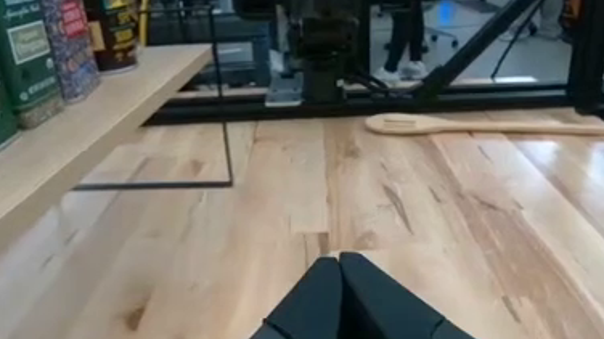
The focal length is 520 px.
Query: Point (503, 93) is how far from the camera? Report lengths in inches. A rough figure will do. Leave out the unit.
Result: 33
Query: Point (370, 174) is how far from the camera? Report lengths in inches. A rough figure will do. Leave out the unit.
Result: 21
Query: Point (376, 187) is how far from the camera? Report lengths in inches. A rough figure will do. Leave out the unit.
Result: 20
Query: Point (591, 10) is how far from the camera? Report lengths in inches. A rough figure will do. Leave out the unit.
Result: 29
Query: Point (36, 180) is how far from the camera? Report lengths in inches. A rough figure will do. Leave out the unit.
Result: 9
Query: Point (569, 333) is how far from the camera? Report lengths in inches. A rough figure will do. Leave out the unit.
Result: 12
